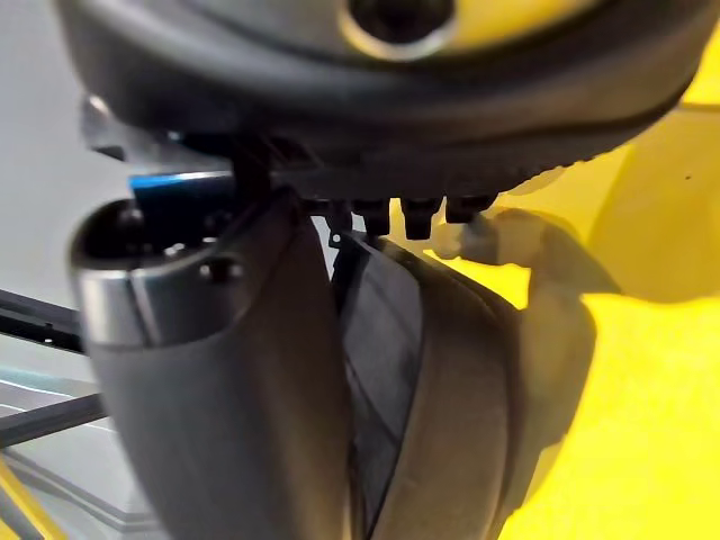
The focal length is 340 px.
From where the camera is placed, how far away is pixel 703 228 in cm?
9.1

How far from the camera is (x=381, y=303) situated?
12.3 cm

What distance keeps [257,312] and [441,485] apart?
0.245 feet

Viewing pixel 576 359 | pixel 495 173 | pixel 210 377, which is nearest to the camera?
pixel 210 377

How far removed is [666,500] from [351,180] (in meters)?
0.11

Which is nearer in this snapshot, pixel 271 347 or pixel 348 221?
pixel 271 347

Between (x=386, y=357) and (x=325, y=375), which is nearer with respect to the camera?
(x=325, y=375)

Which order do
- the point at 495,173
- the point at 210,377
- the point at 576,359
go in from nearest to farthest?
the point at 210,377, the point at 495,173, the point at 576,359

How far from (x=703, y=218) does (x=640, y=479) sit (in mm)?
71

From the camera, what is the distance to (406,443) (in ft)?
0.30

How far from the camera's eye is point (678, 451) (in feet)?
0.28

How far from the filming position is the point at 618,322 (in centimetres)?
9.9

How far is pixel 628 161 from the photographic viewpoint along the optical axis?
0.11 m

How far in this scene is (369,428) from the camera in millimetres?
93

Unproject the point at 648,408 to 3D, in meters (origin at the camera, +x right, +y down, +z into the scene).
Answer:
(0.074, 0.035, 0.090)

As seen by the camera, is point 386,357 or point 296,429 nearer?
point 296,429

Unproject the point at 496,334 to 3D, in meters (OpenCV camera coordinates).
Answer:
(0.044, 0.020, 0.117)

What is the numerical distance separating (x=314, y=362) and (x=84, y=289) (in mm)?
36

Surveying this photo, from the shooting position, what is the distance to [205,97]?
1.97 inches

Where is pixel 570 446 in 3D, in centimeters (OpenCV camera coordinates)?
(5.9, 4.9, 10.0)

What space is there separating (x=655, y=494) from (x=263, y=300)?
105 mm

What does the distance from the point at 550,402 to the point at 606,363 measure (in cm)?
2.0

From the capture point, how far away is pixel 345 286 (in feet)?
0.49
